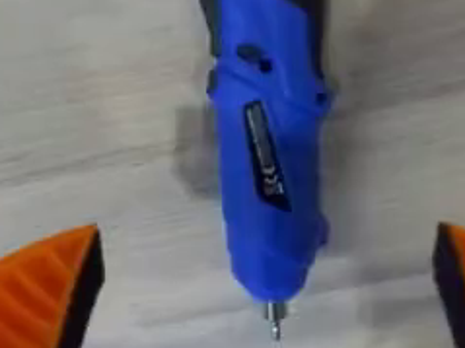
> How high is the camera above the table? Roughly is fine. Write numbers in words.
thirty-five centimetres
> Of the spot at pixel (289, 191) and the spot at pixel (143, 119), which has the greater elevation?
the spot at pixel (289, 191)
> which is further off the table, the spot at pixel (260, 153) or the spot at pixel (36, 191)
the spot at pixel (260, 153)
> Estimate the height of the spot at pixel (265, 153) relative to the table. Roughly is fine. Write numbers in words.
four centimetres
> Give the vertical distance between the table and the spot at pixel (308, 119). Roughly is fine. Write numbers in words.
three centimetres
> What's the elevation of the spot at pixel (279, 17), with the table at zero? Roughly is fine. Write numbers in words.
four centimetres
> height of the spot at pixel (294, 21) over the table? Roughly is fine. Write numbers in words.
four centimetres
